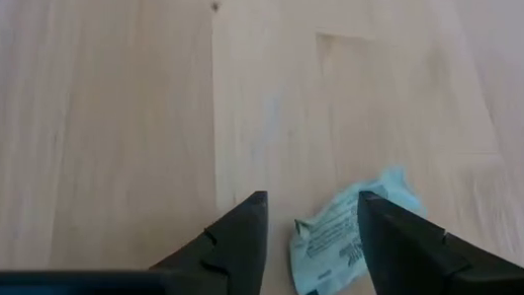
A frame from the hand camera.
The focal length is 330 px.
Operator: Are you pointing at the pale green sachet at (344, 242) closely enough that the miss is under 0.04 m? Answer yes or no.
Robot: Yes
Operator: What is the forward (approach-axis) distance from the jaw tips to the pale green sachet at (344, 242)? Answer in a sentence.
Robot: Moving straight along its axis, the tool tip reaches the level of the pale green sachet at (344, 242) after 0.005 m.
